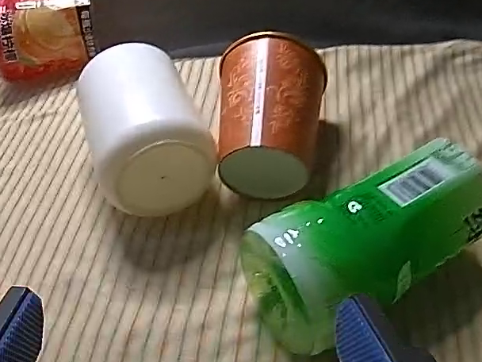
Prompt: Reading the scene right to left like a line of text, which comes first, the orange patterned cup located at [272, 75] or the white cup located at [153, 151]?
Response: the orange patterned cup

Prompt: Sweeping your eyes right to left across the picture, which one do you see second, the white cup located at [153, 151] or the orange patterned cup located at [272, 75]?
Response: the white cup

